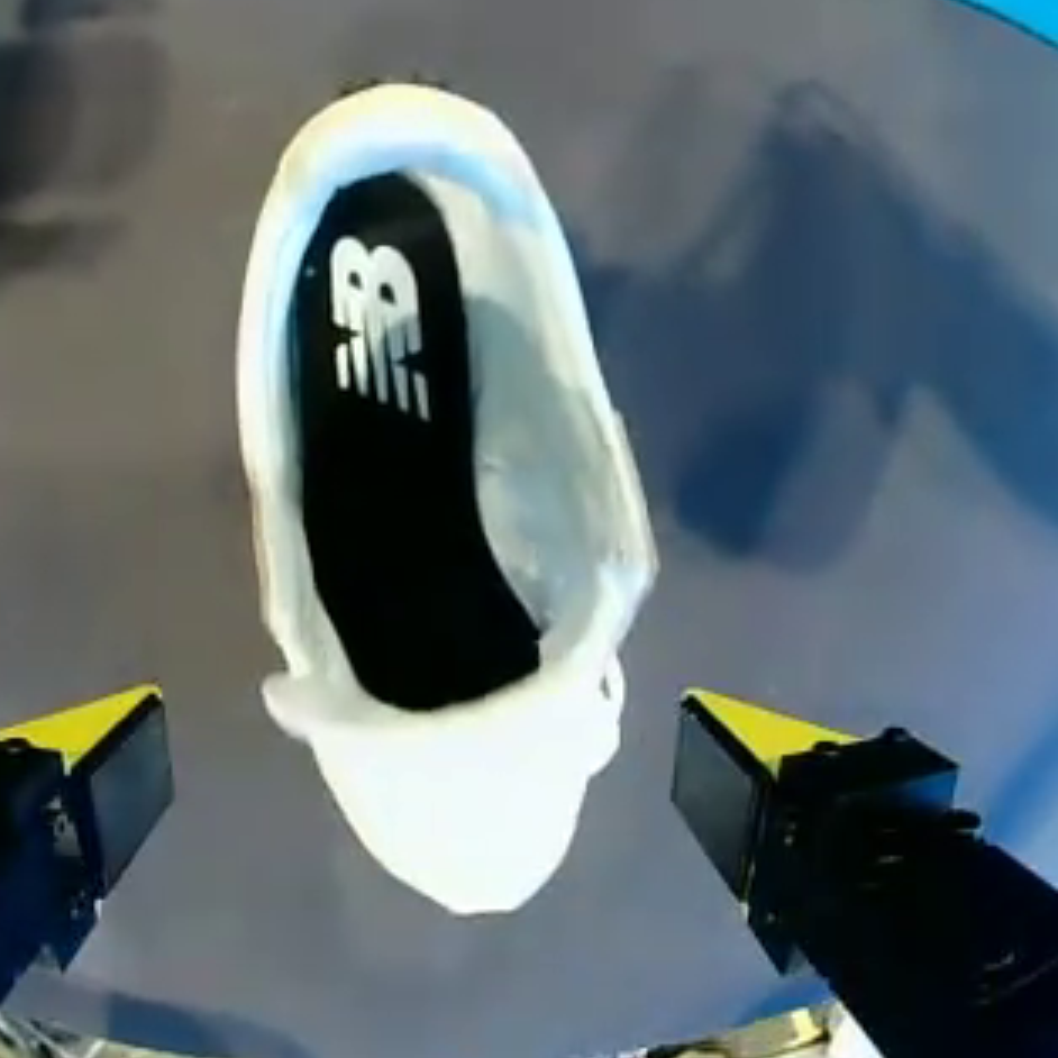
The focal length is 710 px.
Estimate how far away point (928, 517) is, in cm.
27.3
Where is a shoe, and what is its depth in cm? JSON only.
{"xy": [449, 510], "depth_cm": 22.7}
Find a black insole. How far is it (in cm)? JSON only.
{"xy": [432, 625], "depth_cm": 23.2}
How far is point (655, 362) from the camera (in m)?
0.257
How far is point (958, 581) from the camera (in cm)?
27.9
